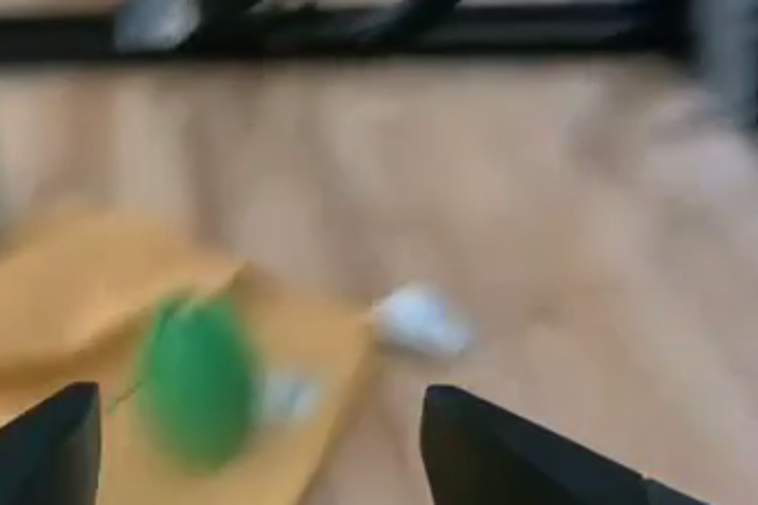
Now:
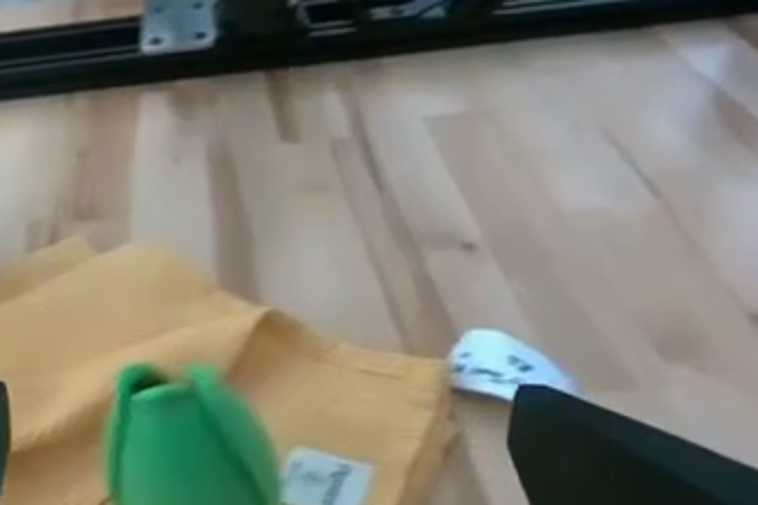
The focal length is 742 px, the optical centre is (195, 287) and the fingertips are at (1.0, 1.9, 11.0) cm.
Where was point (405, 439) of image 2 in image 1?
[343, 368]
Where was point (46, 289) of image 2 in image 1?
[58, 241]
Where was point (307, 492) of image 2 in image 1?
[271, 403]
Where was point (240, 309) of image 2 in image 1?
[222, 264]
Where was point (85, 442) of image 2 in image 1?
[95, 360]
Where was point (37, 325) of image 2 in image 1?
[55, 270]
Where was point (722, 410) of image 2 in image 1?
[568, 358]
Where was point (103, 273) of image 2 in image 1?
[109, 232]
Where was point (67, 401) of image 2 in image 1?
[84, 329]
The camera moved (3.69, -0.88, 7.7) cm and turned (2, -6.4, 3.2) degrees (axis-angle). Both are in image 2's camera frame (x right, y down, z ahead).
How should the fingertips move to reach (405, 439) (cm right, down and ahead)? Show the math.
Match in image 1: (343, 368)
Lens distortion: small
Without the rotation = (343, 368) rotated by (-2, 6.4, -3.2) degrees = (438, 386)
Disparity in y = 386 - 439 = -53 px
Pixels from centre = 386 - 287 = 99 px
Depth = (focal length * move down - pixels from centre * move ahead) / disparity = (742 * (-0.88) - 99 * 7.7) / (-53) = (-652.96 - 762.3) / (-53) = -1415.26 / (-53) = 26.7 cm
Right of the camera = (x - centre x) * depth / focal length = (405 - 195) * 26.7 / 742 = 7.6 cm
Down from the camera = (y - centre y) * depth / focal length = (439 - 287) * 26.7 / 742 = 5.5 cm
From the fingertips = (right, down, depth) - fingertips = (7.6, 5.5, 26.7) - (1.0, 1.9, 11.0) = (6.6, 3.6, 15.7) cm
Between the fingers? no
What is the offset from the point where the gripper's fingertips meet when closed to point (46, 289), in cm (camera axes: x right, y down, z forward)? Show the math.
Match in image 1: (58, 241)
Lens distortion: small
Without the rotation = (58, 241) rotated by (-2, 6.4, -3.2) degrees = (141, 273)
Disparity in x = 141 - 46 = 95 px
Pixels from centre = 141 - 195 = -54 px
Depth = (focal length * move right - pixels from centre * move ahead) / disparity = (742 * 3.69 - (-54) * 7.7) / 95 = (2737.98 - (-415.8)) / 95 = 3153.78 / 95 = 33.2 cm
Right of the camera = (x - centre x) * depth / focal length = (46 - 195) * 33.2 / 742 = -6.7 cm
Down from the camera = (y - centre y) * depth / focal length = (289 - 287) * 33.2 / 742 = 0.1 cm
From the fingertips = (right, down, depth) - fingertips = (-6.7, 0.1, 33.2) - (1.0, 1.9, 11.0) = (-7.7, -1.8, 22.2) cm
Between the fingers? no
